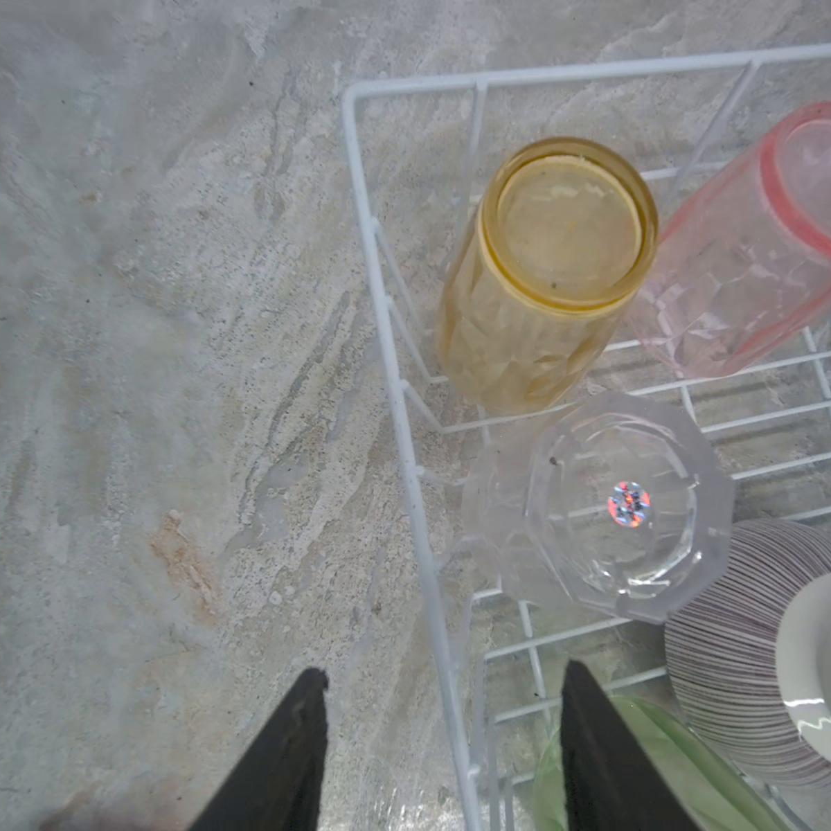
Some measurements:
My fingers reach the pink tumbler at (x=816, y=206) once I move fourteen centimetres right, eight centimetres up and twelve centimetres forward.
